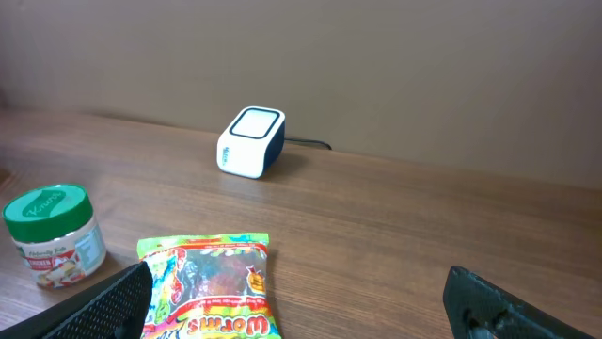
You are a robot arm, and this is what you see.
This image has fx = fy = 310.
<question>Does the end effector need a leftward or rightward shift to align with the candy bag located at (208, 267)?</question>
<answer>left</answer>
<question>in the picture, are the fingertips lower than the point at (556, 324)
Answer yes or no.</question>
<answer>no</answer>
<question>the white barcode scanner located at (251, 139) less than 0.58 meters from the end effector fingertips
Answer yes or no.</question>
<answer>yes</answer>
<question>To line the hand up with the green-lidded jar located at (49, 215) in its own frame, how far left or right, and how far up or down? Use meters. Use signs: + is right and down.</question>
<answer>[-0.225, 0.080]</answer>
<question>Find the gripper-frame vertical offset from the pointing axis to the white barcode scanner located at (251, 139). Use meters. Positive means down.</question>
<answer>0.095</answer>
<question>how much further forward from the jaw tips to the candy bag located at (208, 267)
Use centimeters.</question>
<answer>15.0</answer>
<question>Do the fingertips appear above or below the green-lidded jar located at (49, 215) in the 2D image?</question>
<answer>below</answer>
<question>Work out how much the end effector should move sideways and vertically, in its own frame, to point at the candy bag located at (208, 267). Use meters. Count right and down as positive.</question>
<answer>[-0.086, 0.133]</answer>
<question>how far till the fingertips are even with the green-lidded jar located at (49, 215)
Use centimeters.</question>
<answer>15.6</answer>
